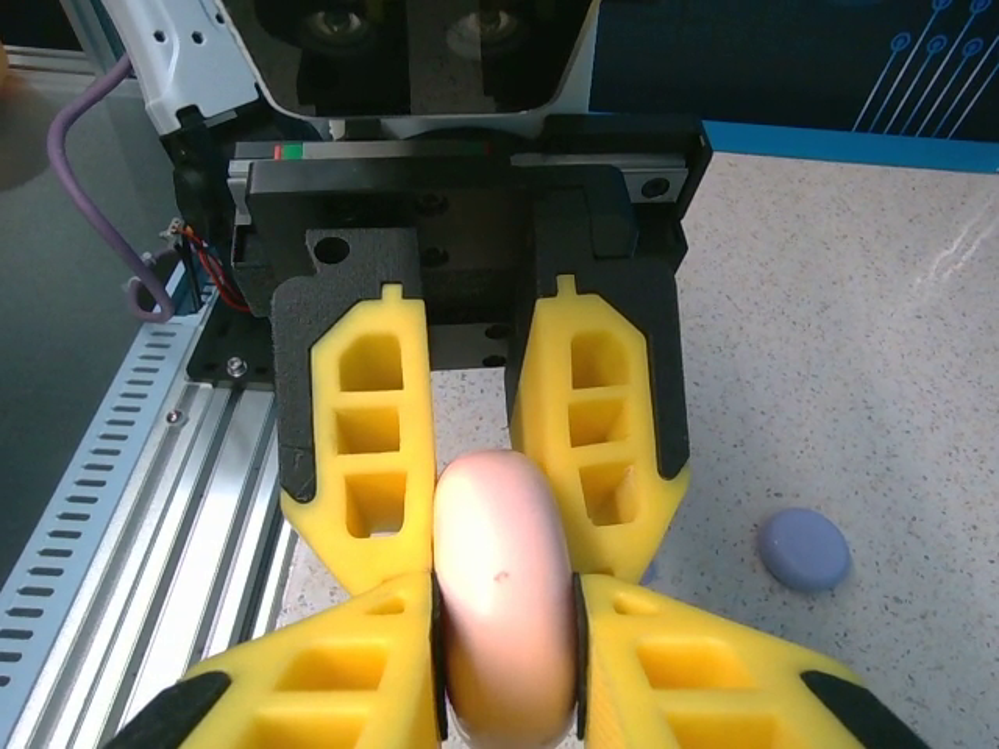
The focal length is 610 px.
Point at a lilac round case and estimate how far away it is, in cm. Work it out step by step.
Position in the image: (806, 550)
Edges: (771, 576), (835, 524)
Apparent size = √((835 − 771)² + (576 − 524)²) = 82 px
Physical size ≈ 5.0 cm
Distance from the camera = focal length × physical size ÷ apparent size = 610 × 5.0 ÷ 82 = 37.2 cm
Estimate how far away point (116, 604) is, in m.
0.327
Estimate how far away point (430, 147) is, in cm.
11.5
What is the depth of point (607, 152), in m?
0.125
